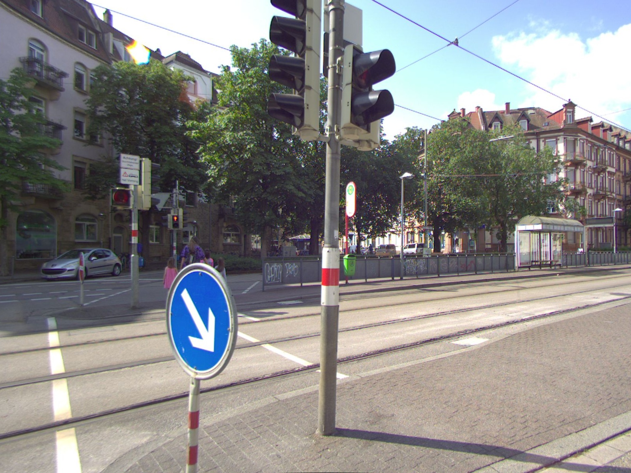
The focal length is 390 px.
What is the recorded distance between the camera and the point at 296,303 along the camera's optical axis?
933 centimetres

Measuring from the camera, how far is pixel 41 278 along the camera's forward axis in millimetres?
16699

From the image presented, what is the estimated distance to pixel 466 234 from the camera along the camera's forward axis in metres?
52.4

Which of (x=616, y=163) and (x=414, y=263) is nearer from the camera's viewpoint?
(x=414, y=263)

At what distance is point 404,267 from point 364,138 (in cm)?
1328

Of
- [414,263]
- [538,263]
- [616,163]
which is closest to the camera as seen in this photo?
[414,263]

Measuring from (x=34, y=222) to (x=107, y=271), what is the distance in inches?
436

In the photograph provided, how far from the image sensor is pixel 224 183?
2388cm

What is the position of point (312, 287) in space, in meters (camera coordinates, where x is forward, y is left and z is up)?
(11.56, 0.08, -1.46)

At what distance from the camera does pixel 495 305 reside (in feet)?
29.2

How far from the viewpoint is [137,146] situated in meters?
29.1

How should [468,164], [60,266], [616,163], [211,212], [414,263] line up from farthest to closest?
1. [616,163]
2. [211,212]
3. [468,164]
4. [60,266]
5. [414,263]

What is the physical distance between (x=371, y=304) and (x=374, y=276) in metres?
6.07

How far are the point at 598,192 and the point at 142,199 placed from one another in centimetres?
6157

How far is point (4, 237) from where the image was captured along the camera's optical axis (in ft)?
64.4

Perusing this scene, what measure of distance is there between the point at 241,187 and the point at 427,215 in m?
18.8

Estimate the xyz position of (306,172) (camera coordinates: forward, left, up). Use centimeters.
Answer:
(2462, 53, 391)

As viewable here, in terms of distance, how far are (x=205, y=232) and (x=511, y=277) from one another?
3037 cm

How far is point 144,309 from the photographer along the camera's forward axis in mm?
8381

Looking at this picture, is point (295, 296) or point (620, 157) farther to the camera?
point (620, 157)

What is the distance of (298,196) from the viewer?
75.1ft

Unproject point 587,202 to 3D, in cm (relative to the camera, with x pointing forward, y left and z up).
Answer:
(5203, -3736, 457)
